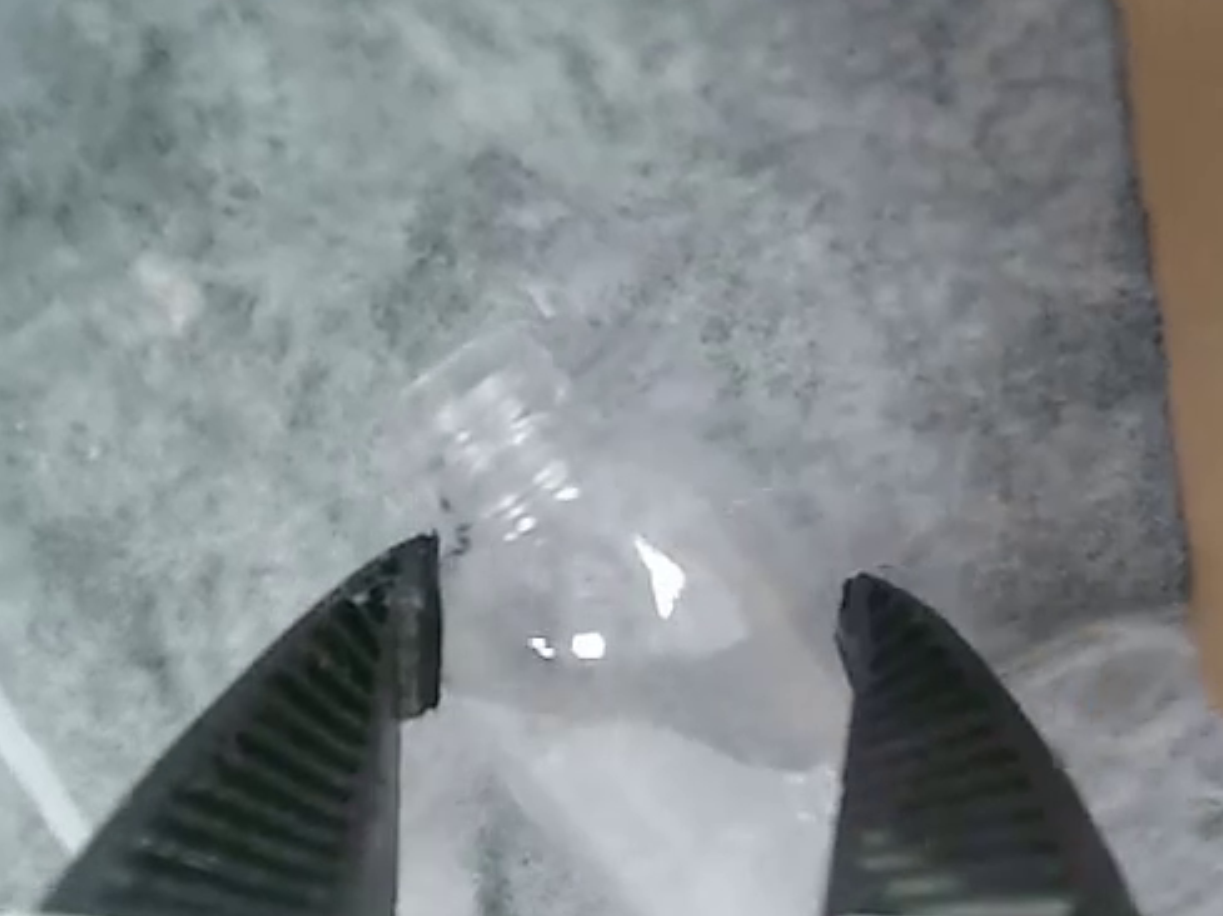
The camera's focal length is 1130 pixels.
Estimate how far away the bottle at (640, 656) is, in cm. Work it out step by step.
True size ≈ 5.0 cm
Edges: (505, 786), (771, 532)
Size in pixels = √((771 − 505)² + (786 − 532)²) = 368 px
Depth = focal length × true size ÷ size in pixels = 1130 × 5.0 ÷ 368 = 15.4 cm
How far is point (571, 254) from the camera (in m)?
0.132
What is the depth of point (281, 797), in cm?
9.1
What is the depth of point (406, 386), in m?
0.136
